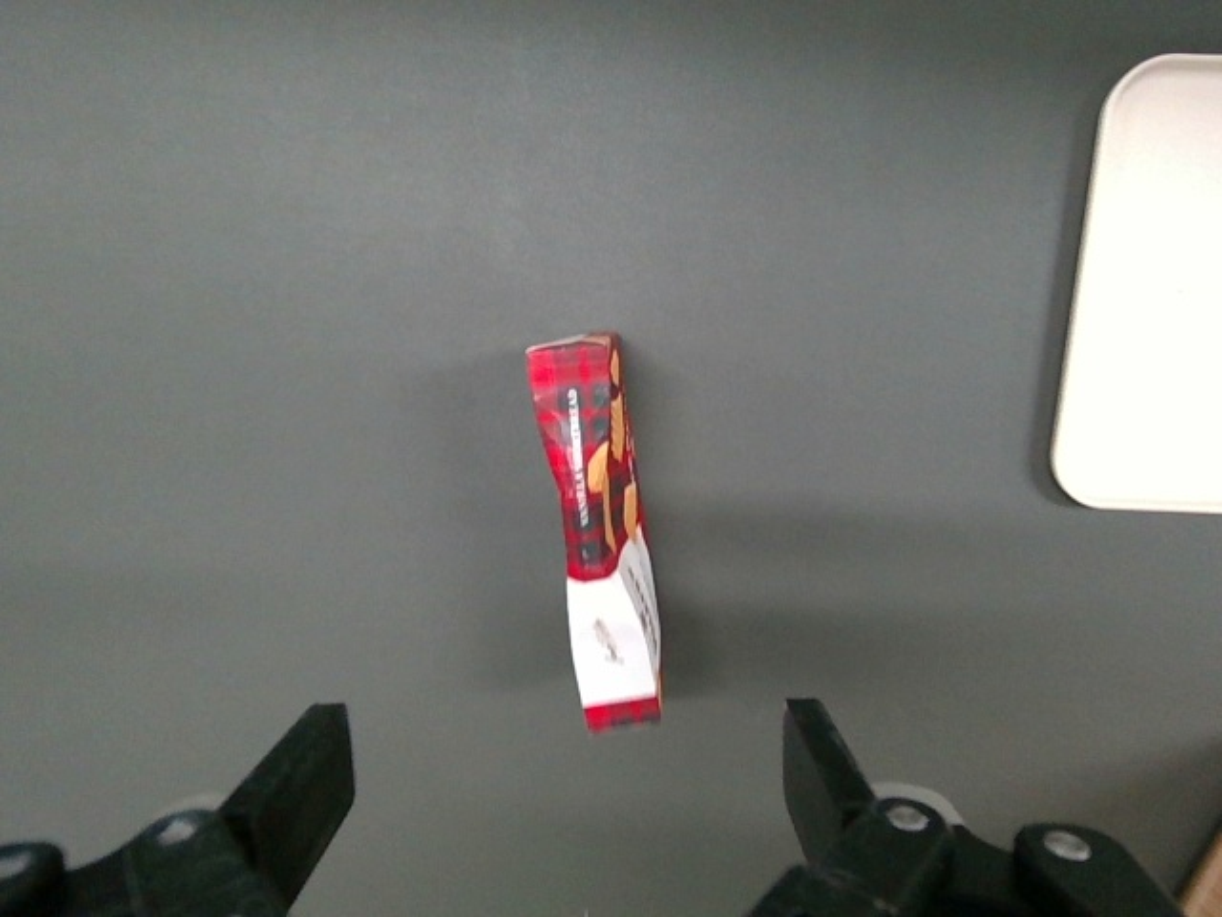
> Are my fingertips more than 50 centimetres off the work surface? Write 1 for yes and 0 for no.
0
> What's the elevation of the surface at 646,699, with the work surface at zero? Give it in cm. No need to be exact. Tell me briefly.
Its height is 10 centimetres.
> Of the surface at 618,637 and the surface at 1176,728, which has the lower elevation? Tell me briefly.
It's the surface at 1176,728.
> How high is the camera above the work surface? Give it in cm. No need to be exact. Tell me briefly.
It's 47 centimetres up.
